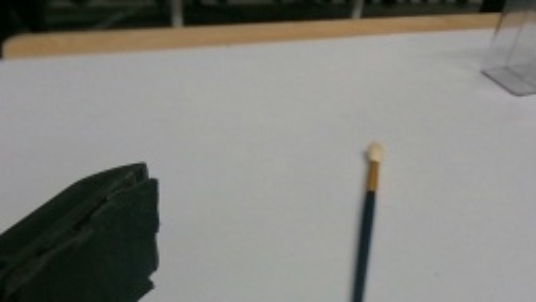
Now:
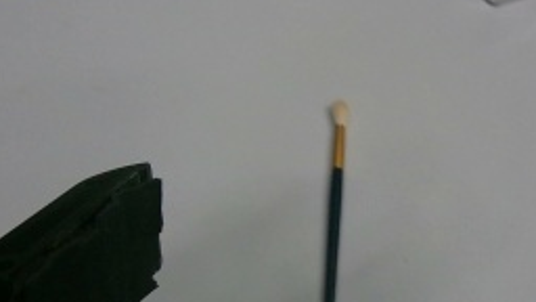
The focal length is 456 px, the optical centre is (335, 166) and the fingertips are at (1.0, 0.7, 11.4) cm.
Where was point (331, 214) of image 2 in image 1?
[362, 227]
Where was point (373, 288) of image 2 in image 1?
[403, 293]
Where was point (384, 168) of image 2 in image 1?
[415, 198]
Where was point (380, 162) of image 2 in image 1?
[411, 193]
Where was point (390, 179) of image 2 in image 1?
[421, 207]
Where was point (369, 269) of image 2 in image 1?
[397, 274]
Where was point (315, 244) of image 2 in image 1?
[345, 249]
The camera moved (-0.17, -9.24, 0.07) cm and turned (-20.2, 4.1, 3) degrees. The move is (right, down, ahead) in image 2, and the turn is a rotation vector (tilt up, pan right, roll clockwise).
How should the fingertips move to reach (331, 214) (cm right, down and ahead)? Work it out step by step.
Same point in image 1: (362, 227)
Lens distortion: small
Without the rotation = (362, 227) rotated by (20.2, -4.1, -3) degrees = (328, 64)
Shift in y = 64 - 214 = -150 px
Pixels from centre = 64 - 166 = -102 px
Depth = (focal length * move down - pixels from centre * move ahead) / shift = (456 * (-9.24) - (-102) * 0.07) / (-150) = (-4213.44 - (-7.14)) / (-150) = -4206.3 / (-150) = 28.0 cm
Right of the camera = (x - centre x) * depth / focal length = (331 - 335) * 28.0 / 456 = -0.2 cm
Down from the camera = (y - centre y) * depth / focal length = (214 - 166) * 28.0 / 456 = 2.9 cm
Offset = (right, down, depth) - fingertips = (-0.2, 2.9, 28.0) - (1.0, 0.7, 11.4) = (-1.2, 2.2, 16.6) cm
Between the fingers? no
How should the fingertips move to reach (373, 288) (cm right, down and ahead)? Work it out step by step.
Same point in image 1: (403, 293)
Lens distortion: small
Without the rotation = (403, 293) rotated by (20.2, -4.1, -3) degrees = (370, 126)
Shift in y = 126 - 288 = -162 px
Pixels from centre = 126 - 166 = -40 px
Depth = (focal length * move down - pixels from centre * move ahead) / shift = (456 * (-9.24) - (-40) * 0.07) / (-162) = (-4213.44 - (-2.8)) / (-162) = -4210.64 / (-162) = 26.0 cm
Right of the camera = (x - centre x) * depth / focal length = (373 - 335) * 26.0 / 456 = 2.2 cm
Down from the camera = (y - centre y) * depth / focal length = (288 - 166) * 26.0 / 456 = 7.0 cm
Offset = (right, down, depth) - fingertips = (2.2, 7.0, 26.0) - (1.0, 0.7, 11.4) = (1.2, 6.3, 14.6) cm
Between the fingers? no
